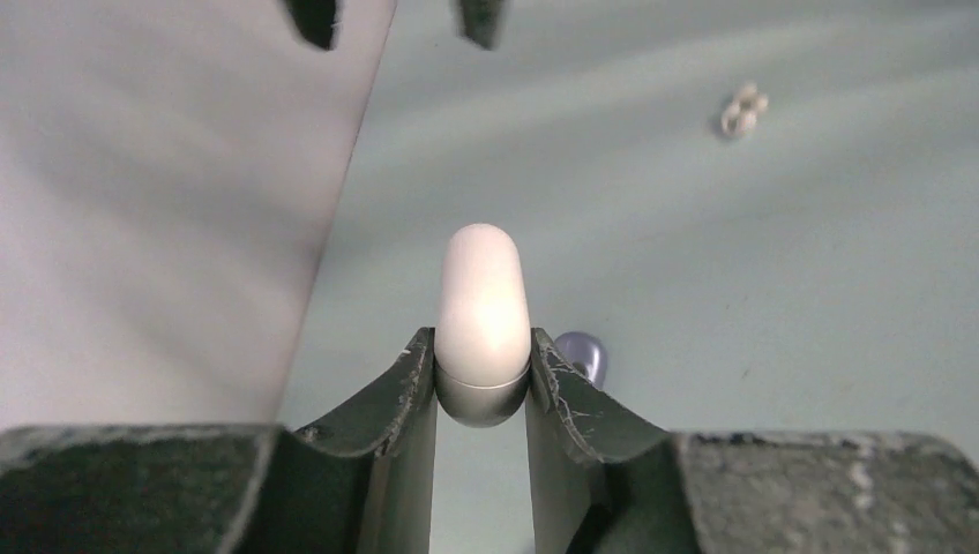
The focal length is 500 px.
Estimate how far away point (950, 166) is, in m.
0.327
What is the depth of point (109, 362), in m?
0.418
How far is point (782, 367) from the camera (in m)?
0.330
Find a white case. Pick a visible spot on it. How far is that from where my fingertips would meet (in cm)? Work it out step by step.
Where the fingertips would meet: at (487, 341), depth ≈ 14.9 cm
White case: at (483, 302), depth ≈ 12.1 cm
Forward = object depth − fingertip depth = 12.1 − 14.9 = -2.8 cm
Right of the fingertips ≈ -0.1 cm
Down from the fingertips ≈ -1.3 cm
Distance = √(forward² + right² + down²) = √((-2.8)² + (-0.1)² + (-1.3)²) = 3.1 cm
